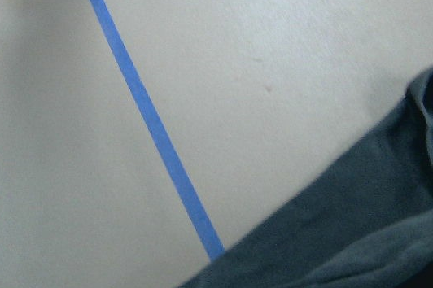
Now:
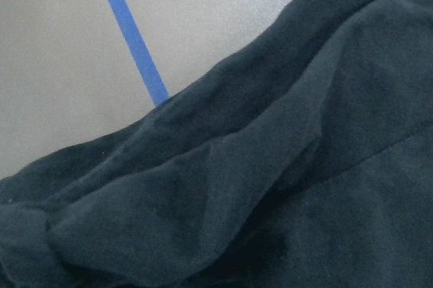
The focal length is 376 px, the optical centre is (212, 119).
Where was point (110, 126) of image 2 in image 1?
[163, 279]
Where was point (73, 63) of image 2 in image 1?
[122, 209]
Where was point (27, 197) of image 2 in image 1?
out of view
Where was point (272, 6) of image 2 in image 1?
[320, 140]
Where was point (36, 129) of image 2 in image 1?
[88, 283]
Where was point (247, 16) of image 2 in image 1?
[295, 152]
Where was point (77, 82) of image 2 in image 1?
[127, 229]
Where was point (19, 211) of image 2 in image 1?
out of view
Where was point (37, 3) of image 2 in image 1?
[84, 145]
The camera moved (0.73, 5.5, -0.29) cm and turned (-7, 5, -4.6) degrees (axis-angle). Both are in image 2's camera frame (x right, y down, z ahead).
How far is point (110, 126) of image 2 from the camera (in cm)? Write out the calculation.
Match in image 1: (163, 279)
Lens distortion: small
Corrected for the turn = (163, 279) rotated by (7, -5, 4.6) degrees = (121, 224)
Parallax in y = 224 - 126 = 98 px
Pixels from centre = 224 - 119 = 105 px
Depth = (focal length · move down - pixels from centre · move ahead) / parallax = (376 · 5.5 - 105 · (-0.29)) / 98 = (2068 - (-30.45)) / 98 = 2098.45 / 98 = 21.4 cm
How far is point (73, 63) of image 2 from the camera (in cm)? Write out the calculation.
Match in image 1: (122, 209)
Lens distortion: small
Corrected for the turn = (122, 209) rotated by (7, -5, 4.6) degrees = (84, 154)
Parallax in y = 154 - 63 = 91 px
Pixels from centre = 154 - 119 = 35 px
Depth = (focal length · move down - pixels from centre · move ahead) / parallax = (376 · 5.5 - 35 · (-0.29)) / 91 = (2068 - (-10.15)) / 91 = 2078.15 / 91 = 22.8 cm
